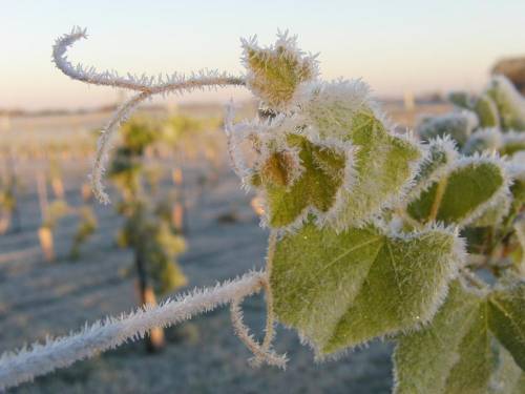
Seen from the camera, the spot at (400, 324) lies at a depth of 36 cm.
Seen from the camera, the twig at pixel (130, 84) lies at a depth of 32 cm.
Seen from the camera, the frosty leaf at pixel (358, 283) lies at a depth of 36 cm.
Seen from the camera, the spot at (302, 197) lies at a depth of 33 cm.
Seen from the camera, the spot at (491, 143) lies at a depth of 48 cm.
